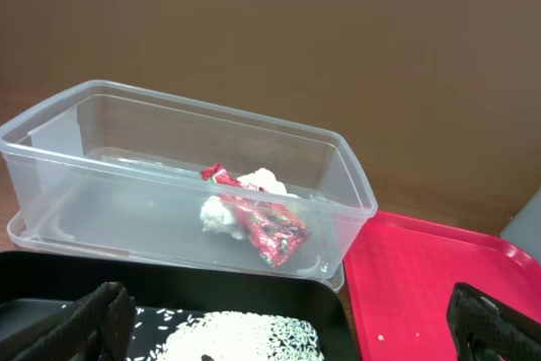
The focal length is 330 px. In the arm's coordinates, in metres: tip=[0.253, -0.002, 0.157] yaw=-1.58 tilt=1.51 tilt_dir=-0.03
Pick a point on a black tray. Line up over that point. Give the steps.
Black tray: pixel (21, 283)
Where the gripper would land: below the image
Offset right in the image ≈ -0.163 m
Offset up in the image ≈ 0.106 m
Image right, in the arm's axes = (cos(yaw), sin(yaw)) = (cos(-1.58), sin(-1.58)) = (-0.009, -1.000)
Image up, in the arm's axes = (-sin(yaw), cos(yaw)) = (1.000, -0.009)
Move = offset right × image right + offset up × image up = -0.163 × (-0.009, -1.000) + 0.106 × (1.000, -0.009) = (0.107, 0.162) m
New position = tip + move = (0.253, -0.002) + (0.107, 0.162) = (0.360, 0.160) m
Distance to move = √(0.107² + 0.162²) = 0.194 m
Lined up before the move (within 0.02 m)? 0.194 ≥ 0.02, so no
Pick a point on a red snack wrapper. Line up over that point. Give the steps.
Red snack wrapper: pixel (278, 231)
Where the gripper would land: below the image
Offset right in the image ≈ 0.016 m
Offset up in the image ≈ 0.168 m
Image right, in the arm's axes = (cos(yaw), sin(yaw)) = (cos(-1.58), sin(-1.58)) = (-0.009, -1.000)
Image up, in the arm's axes = (-sin(yaw), cos(yaw)) = (1.000, -0.009)
Move = offset right × image right + offset up × image up = 0.016 × (-0.009, -1.000) + 0.168 × (1.000, -0.009) = (0.168, -0.018) m
New position = tip + move = (0.253, -0.002) + (0.168, -0.018) = (0.421, -0.020) m
Distance to move = √(0.168² + (-0.018)²) = 0.169 m
Lined up before the move (within 0.02 m)? 0.169 ≥ 0.02, so no
